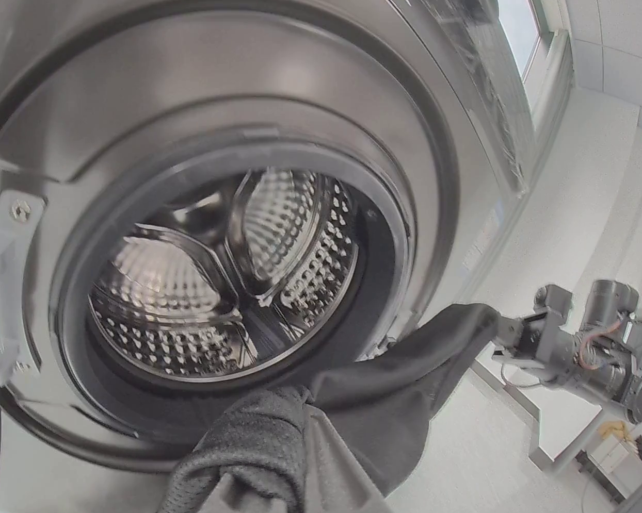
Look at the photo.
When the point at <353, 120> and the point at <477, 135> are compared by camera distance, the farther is the point at <477, 135>.
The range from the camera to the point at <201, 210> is 41.0cm.
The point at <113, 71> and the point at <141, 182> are 5.5cm apart.
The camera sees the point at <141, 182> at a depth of 11.1cm.
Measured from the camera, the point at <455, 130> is 21.1cm away.
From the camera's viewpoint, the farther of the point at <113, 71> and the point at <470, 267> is the point at <470, 267>.
